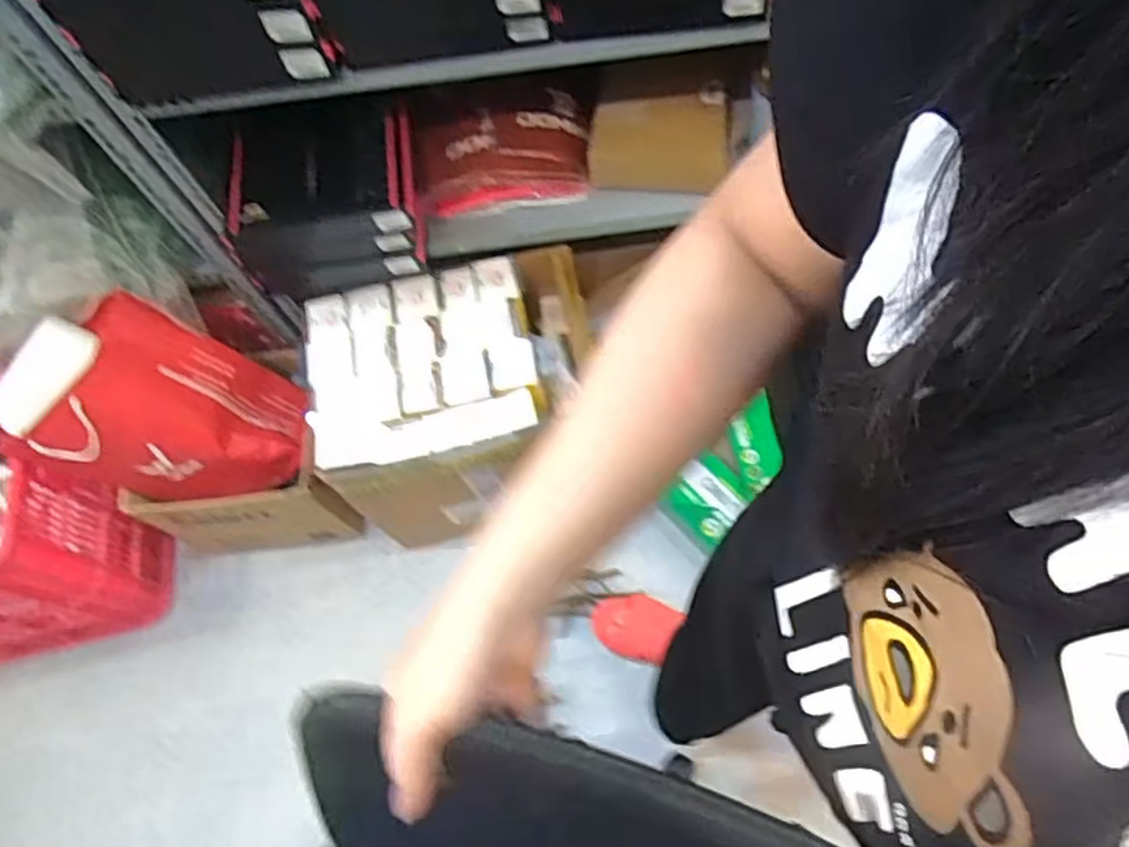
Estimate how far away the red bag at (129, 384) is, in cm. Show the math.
Endpoints: (28, 337), (293, 483)
Physical size: about 46.9 cm
Size in pixels = sqrt((293 - 28)^2 + (483 - 337)^2) = 303 px
Focal length: about 750 px
Depth = focal length * physical size / size in pixels = 750 * 46.9 / 303 = 116.1 cm
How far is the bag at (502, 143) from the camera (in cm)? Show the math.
Endpoints: (410, 139), (590, 139)
Physical size: about 27.3 cm
Size in pixels = 590 - 410 = 180 px
Depth = focal length * physical size / size in pixels = 750 * 27.3 / 180 = 113.8 cm
